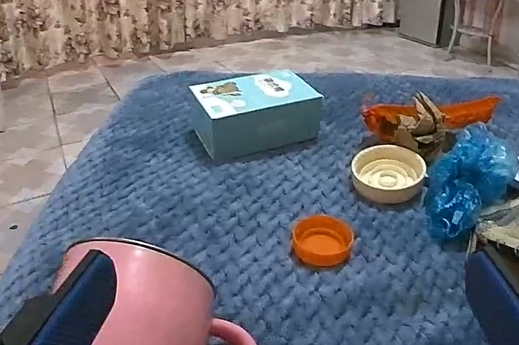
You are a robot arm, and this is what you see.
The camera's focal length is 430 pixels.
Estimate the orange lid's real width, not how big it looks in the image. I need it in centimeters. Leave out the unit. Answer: 4.3
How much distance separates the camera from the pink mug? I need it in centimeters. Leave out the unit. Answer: 14.4
